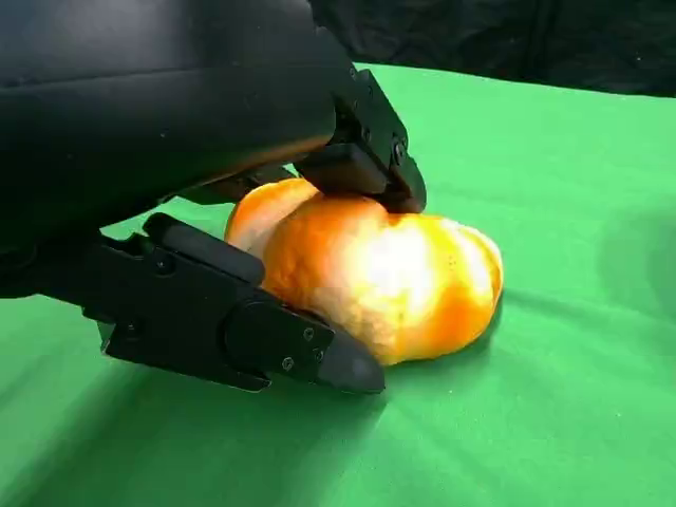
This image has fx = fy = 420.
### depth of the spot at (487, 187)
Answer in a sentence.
The depth is 25.3 cm.

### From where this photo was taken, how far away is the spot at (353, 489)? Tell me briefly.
About 11.1 cm.

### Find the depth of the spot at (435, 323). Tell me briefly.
Looks like 13.0 cm.

